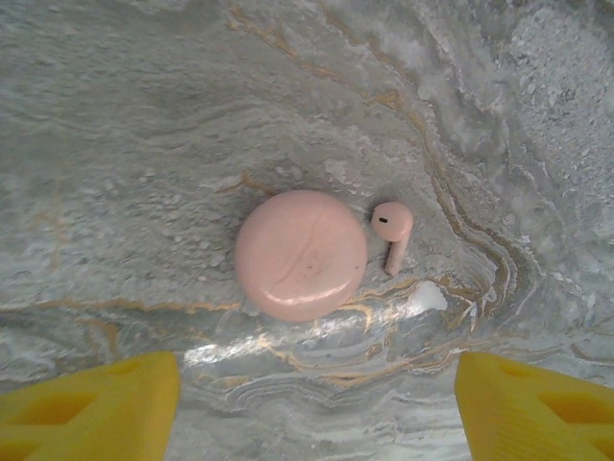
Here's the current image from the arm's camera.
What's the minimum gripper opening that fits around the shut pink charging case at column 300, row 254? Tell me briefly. Around 4.8 centimetres, I'd say.
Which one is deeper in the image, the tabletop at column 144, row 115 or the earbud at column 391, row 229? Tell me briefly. The earbud, I'd say.
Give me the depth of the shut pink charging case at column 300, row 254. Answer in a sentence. It's 13.0 centimetres away.
